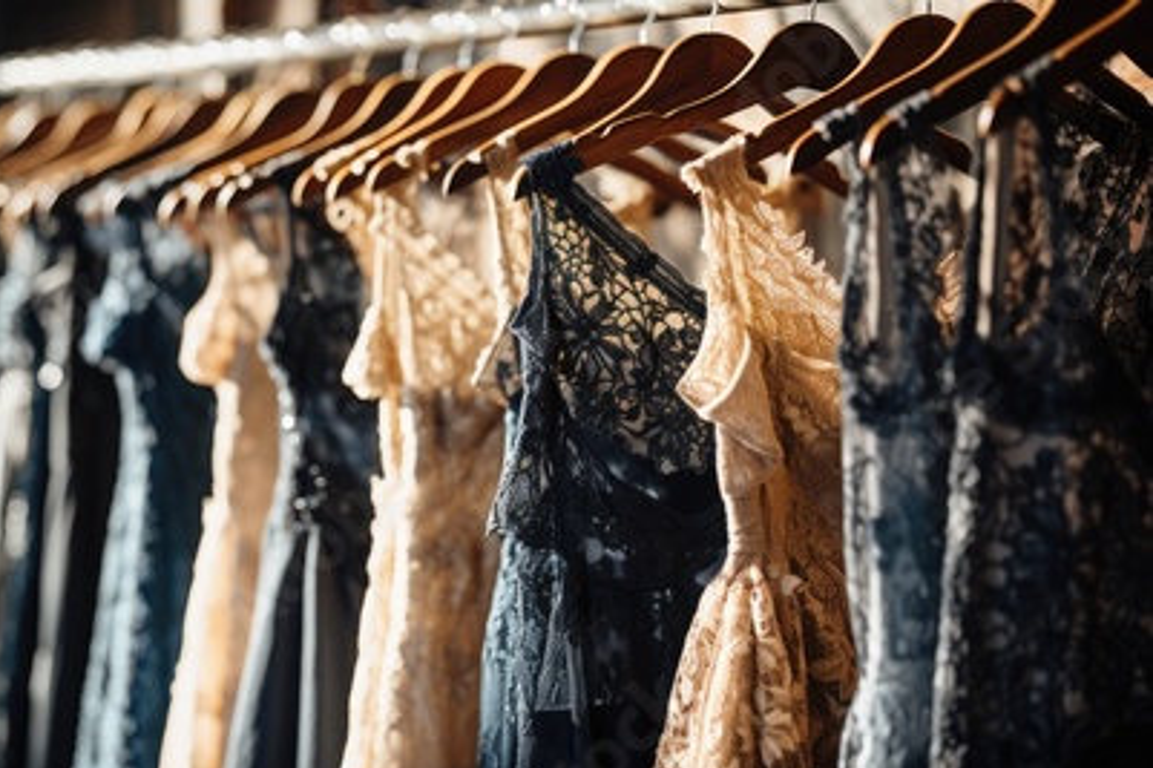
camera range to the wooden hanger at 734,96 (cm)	210
